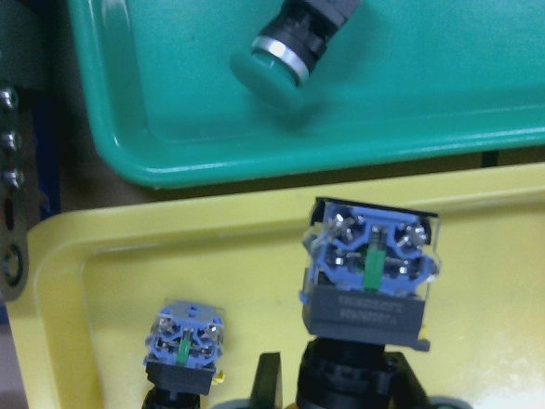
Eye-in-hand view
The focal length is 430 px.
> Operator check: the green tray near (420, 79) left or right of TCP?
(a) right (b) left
(a)
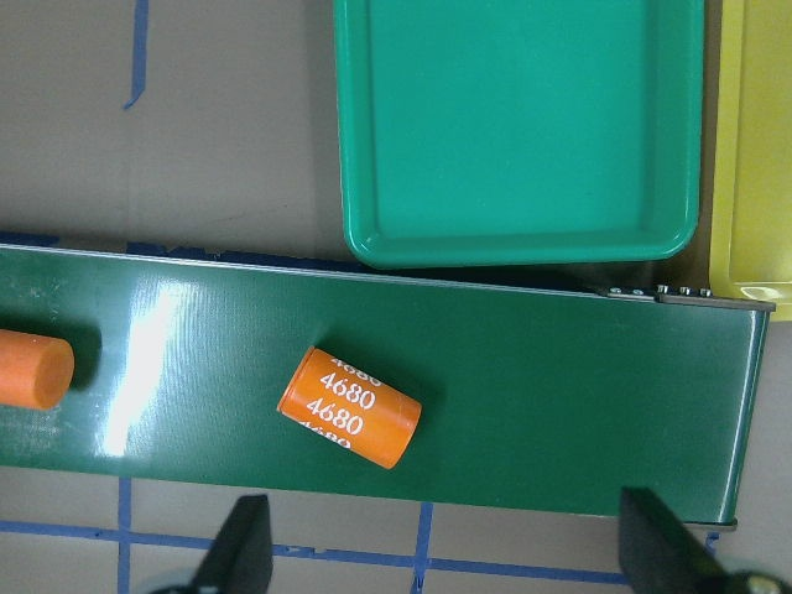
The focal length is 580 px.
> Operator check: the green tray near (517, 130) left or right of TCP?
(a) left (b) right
(b)
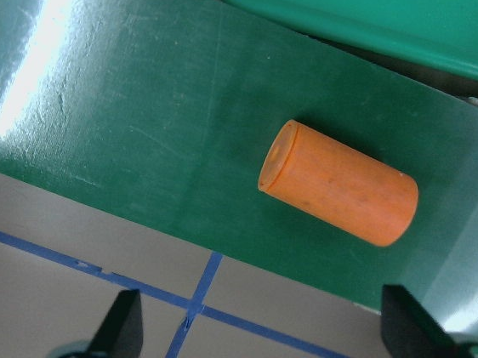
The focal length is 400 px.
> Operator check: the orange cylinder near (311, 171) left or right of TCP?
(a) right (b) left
(a)
